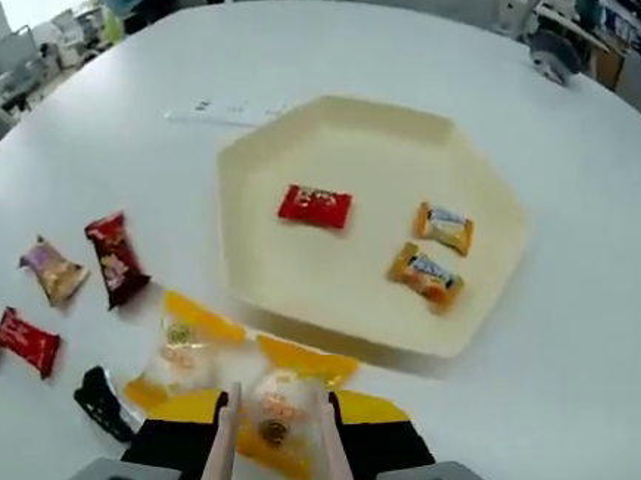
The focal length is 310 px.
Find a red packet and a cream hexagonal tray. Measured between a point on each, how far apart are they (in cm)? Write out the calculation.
Red packet: pixel (314, 206), depth ≈ 19.9 cm
Cream hexagonal tray: pixel (369, 147), depth ≈ 23.9 cm
Gap in the image plane ≈ 7.5 cm
Depth gap = 23.9 - 19.9 = 4.0 cm
Distance = sqrt(gap in the image plane^2 + depth gap^2) = sqrt(7.5^2 + 4.0^2) = 8.5 cm
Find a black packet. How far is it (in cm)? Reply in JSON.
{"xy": [103, 399], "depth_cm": 14.7}
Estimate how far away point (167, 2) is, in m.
1.54
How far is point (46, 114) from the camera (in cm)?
42.1
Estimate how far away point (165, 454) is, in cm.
6.1
